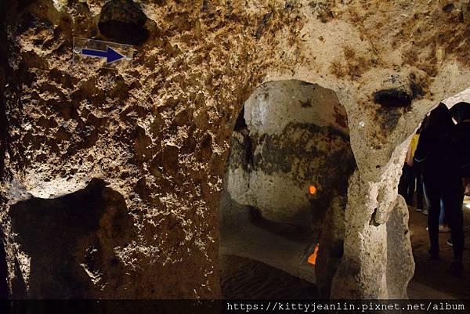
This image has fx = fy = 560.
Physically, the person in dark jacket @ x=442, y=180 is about 1.47 meters in length.
